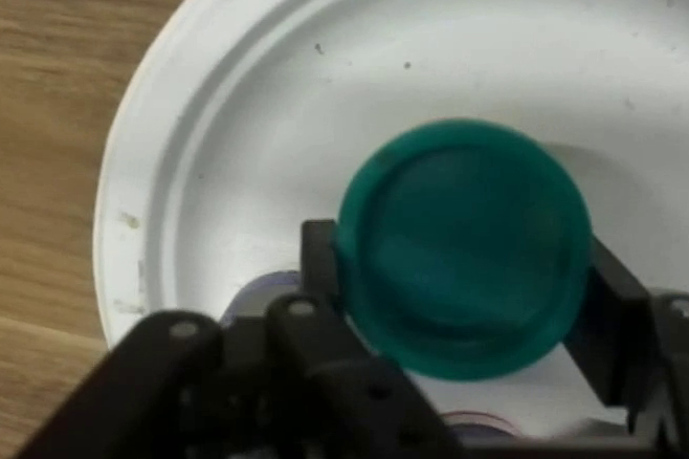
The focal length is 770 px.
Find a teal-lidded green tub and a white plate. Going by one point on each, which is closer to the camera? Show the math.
Teal-lidded green tub: pixel (464, 254), depth: about 15.2 cm
White plate: pixel (639, 53), depth: about 17.9 cm
Depths: 15.2 < 17.9
Closer to the camera: teal-lidded green tub
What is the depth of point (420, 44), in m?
0.189
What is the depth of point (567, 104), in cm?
18.7
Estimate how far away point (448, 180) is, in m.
0.150
